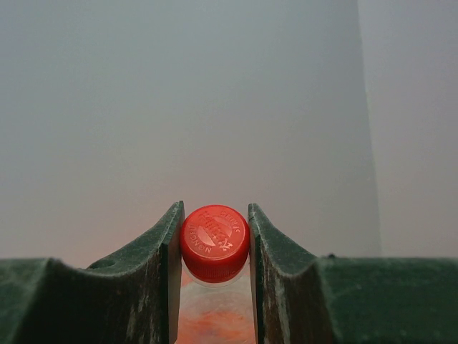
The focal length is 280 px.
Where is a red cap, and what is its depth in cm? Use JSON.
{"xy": [215, 232], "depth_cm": 11.8}
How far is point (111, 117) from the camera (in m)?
0.36
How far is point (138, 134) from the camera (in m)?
0.38
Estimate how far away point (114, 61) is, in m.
0.35
